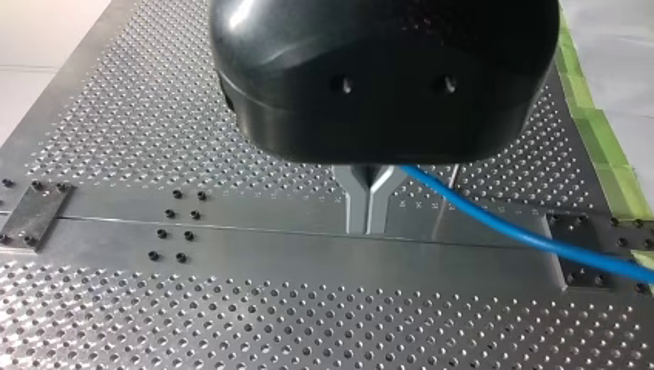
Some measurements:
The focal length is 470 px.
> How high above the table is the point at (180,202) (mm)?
0 mm.
